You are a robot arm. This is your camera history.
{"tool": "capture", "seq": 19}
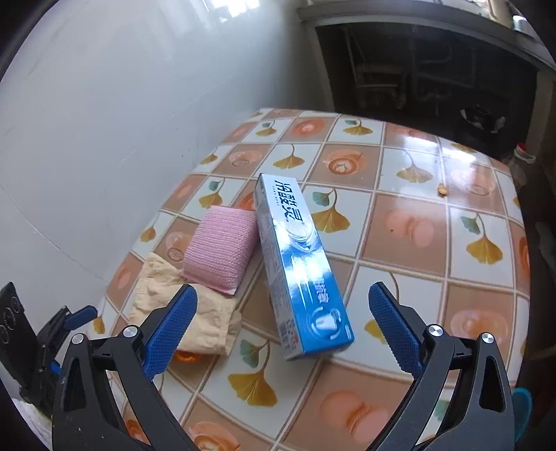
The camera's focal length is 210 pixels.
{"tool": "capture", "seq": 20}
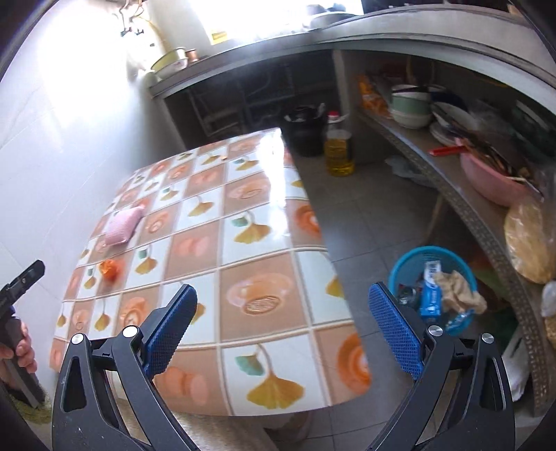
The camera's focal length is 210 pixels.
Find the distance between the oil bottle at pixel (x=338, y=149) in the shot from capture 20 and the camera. 1.05 m
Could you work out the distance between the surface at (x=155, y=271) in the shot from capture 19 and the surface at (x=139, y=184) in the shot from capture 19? 0.25 m
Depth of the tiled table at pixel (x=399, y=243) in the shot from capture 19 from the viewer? 0.20 m
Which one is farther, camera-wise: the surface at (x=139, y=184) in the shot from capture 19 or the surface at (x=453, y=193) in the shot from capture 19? the surface at (x=139, y=184) in the shot from capture 19
